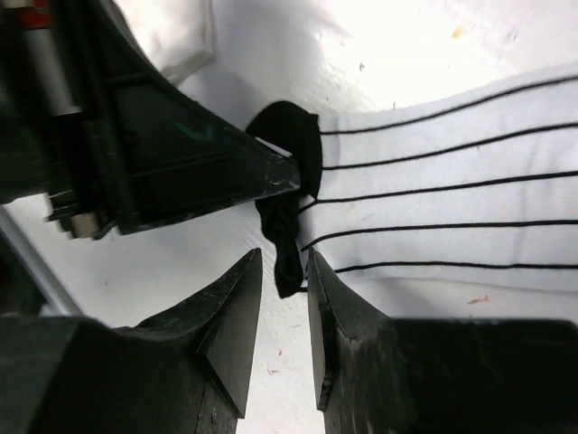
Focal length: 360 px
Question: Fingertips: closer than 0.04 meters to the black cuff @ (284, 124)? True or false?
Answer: false

